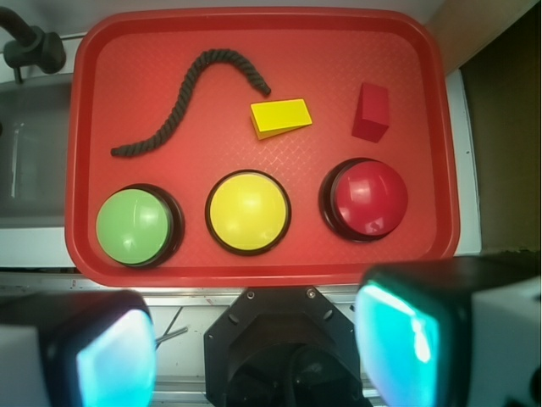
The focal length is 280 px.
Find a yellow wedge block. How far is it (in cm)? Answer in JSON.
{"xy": [281, 117], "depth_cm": 28.6}
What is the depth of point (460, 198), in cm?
30.4
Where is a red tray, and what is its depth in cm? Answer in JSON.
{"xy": [423, 170], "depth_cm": 30.1}
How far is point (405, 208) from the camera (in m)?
0.266
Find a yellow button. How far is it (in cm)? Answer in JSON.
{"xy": [248, 211], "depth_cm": 25.8}
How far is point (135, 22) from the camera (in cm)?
30.2
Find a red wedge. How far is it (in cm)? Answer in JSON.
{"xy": [372, 112], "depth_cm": 28.3}
